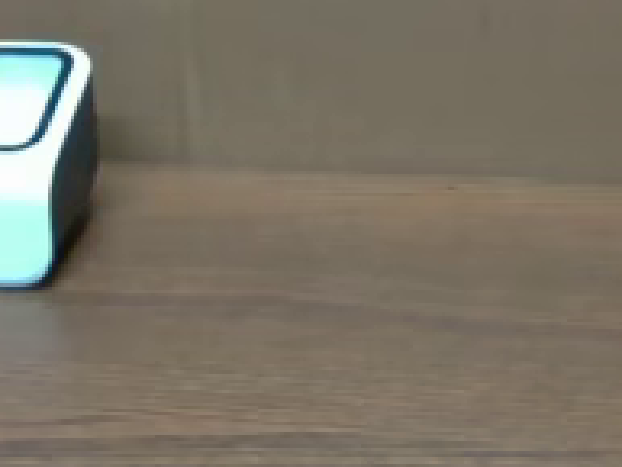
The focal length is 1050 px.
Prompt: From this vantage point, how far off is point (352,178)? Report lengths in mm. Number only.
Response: 635

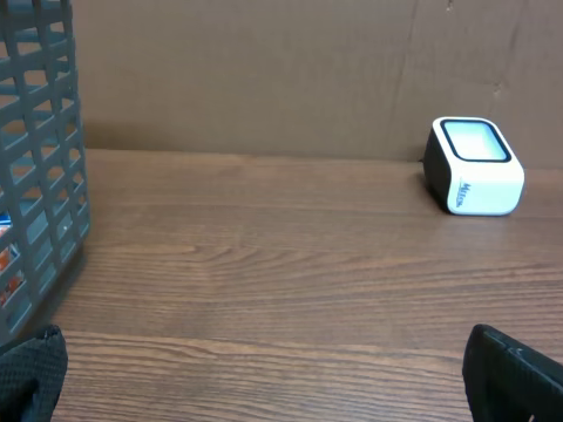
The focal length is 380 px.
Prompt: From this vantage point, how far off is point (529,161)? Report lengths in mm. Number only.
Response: 633

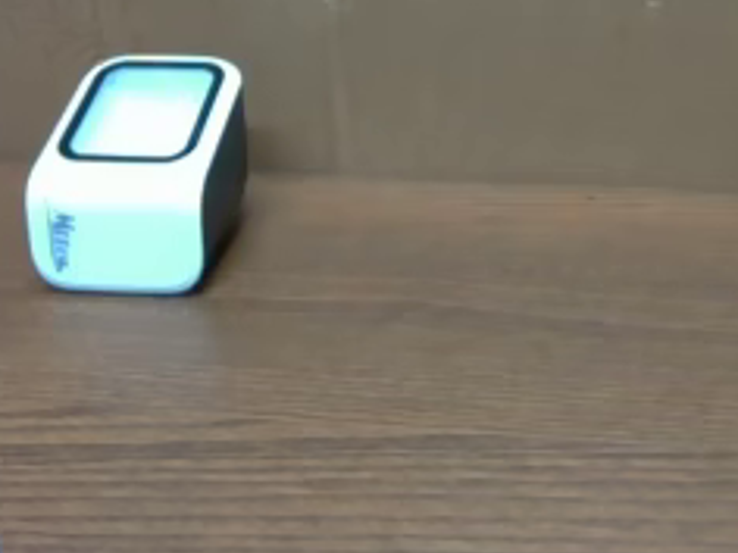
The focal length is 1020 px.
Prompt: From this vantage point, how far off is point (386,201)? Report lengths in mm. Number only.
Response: 623

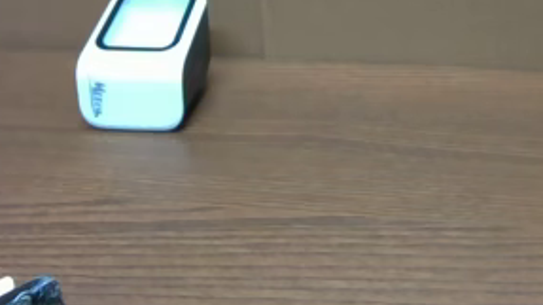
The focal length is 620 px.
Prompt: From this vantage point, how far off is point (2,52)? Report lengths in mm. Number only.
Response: 715

